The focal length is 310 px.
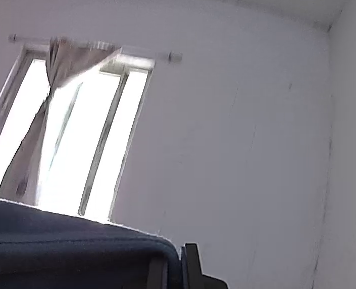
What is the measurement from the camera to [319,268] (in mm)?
1495

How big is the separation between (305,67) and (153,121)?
1114mm

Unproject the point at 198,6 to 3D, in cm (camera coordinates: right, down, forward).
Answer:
(15.3, -102.0, 212.2)

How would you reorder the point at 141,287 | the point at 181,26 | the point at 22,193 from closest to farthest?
1. the point at 141,287
2. the point at 22,193
3. the point at 181,26

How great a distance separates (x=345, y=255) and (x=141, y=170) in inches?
45.93

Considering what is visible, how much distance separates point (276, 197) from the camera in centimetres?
168.7

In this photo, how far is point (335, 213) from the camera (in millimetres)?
1513

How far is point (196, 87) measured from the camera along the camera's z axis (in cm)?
189.0

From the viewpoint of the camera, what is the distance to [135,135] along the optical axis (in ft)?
5.822

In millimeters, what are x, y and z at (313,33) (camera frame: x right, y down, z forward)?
(1031, -870, 2116)

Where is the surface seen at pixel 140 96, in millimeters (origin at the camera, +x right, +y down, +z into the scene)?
(-239, -306, 1955)

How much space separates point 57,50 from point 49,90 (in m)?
0.299

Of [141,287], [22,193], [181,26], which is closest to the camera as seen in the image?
[141,287]

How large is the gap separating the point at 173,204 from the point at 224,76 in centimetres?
85.8

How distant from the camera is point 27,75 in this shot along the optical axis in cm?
193.5

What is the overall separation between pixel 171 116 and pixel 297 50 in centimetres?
105.1

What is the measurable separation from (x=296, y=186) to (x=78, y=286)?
1771 mm

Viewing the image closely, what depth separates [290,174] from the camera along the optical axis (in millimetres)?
1735

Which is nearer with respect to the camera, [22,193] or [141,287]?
[141,287]

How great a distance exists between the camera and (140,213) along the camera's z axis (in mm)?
1627

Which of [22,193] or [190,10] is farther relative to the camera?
[190,10]

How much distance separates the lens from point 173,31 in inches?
79.78

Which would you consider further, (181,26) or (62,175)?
(181,26)
